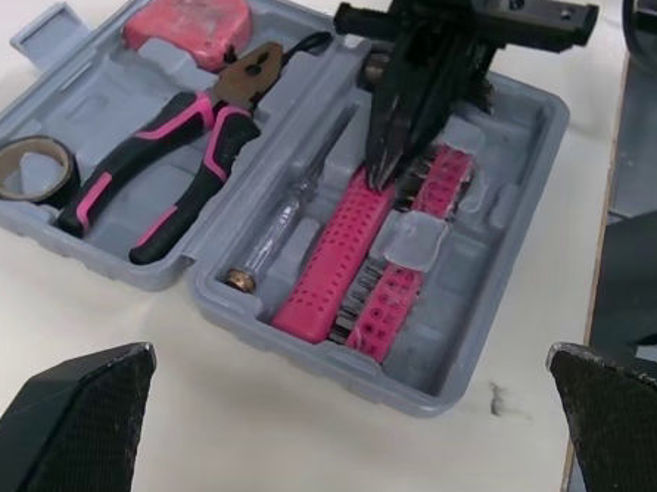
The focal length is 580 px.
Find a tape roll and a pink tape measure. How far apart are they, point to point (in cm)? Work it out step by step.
Tape roll: at (28, 165), depth ~ 27.2 cm
Pink tape measure: at (186, 18), depth ~ 31.7 cm
Offset across the image ~ 11.3 cm
Depth offset = 31.7 - 27.2 = 4.5 cm
Total distance = sqrt(offset across the image**2 + depth offset**2) = sqrt(11.3**2 + 4.5**2) = 12.2 cm
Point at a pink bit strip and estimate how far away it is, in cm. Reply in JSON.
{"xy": [386, 311], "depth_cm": 24.0}
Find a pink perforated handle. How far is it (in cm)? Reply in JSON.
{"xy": [336, 246], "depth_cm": 24.9}
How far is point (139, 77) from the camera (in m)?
0.304
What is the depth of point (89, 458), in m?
0.072
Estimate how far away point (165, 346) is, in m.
0.240
